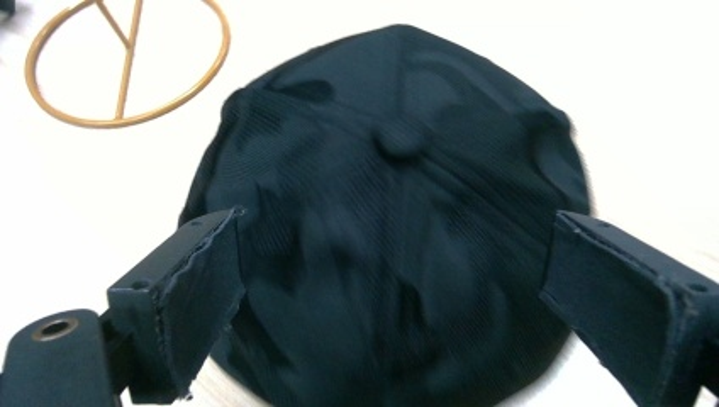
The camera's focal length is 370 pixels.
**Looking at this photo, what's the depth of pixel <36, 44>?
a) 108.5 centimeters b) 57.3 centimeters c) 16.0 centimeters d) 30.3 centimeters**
d)

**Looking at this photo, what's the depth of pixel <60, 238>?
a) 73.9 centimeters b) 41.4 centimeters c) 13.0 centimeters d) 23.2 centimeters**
d)

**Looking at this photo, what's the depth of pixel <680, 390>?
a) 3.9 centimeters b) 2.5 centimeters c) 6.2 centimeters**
c)

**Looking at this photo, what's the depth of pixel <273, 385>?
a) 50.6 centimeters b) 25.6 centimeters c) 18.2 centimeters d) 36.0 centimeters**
c)

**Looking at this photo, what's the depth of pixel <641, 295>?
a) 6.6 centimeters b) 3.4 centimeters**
a)

